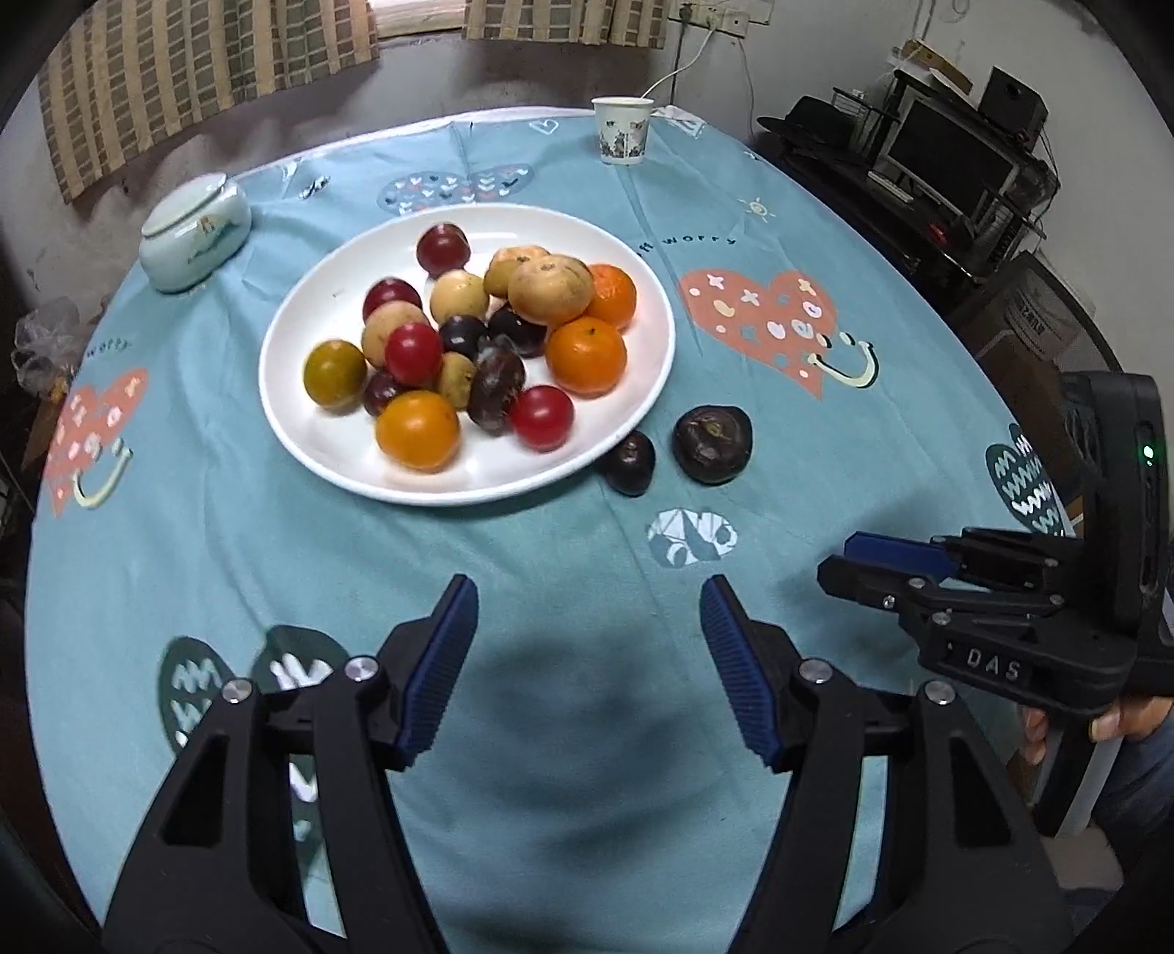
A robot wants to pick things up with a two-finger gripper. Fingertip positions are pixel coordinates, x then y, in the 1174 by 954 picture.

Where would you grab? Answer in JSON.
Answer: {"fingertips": [[697, 391], [727, 514]]}

